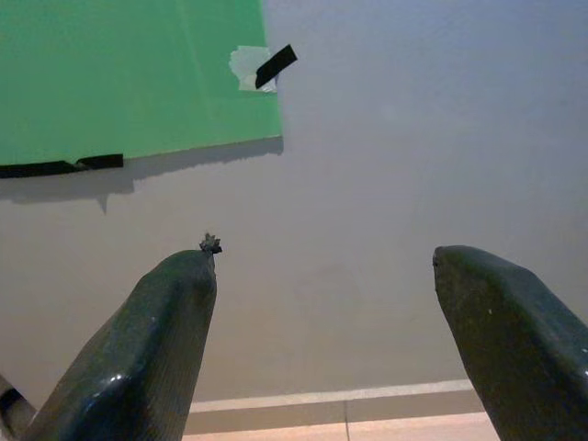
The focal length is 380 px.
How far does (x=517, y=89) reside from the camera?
398 millimetres

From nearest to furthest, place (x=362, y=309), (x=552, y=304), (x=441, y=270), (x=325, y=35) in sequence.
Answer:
1. (x=552, y=304)
2. (x=441, y=270)
3. (x=325, y=35)
4. (x=362, y=309)

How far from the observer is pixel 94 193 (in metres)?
0.47

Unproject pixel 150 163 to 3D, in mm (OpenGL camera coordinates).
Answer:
(-177, 69, -449)

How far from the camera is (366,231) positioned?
0.51 m

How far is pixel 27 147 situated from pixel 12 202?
95 millimetres

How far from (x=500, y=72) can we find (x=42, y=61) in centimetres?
47.4

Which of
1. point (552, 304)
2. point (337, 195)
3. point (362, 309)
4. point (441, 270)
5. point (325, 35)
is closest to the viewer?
point (552, 304)

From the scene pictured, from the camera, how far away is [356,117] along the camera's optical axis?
41.6cm

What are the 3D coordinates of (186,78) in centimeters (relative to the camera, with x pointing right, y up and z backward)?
(-11.5, 14.9, -38.8)

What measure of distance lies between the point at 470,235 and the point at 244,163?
1.050ft

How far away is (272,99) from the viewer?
1.321 ft

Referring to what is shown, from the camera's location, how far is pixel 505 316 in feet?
0.23

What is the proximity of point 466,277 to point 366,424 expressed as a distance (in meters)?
0.83

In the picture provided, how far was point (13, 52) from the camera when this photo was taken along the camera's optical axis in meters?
0.38

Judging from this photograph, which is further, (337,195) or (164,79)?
(337,195)

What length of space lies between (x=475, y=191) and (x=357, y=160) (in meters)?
0.16

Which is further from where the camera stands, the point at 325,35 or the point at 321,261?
the point at 321,261

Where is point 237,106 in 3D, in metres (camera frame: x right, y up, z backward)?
(-0.065, 0.126, -0.406)

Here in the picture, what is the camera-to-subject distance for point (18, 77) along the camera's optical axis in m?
0.39

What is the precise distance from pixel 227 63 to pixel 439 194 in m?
0.30

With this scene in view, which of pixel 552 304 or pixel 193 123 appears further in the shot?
pixel 193 123

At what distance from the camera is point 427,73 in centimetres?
38.9
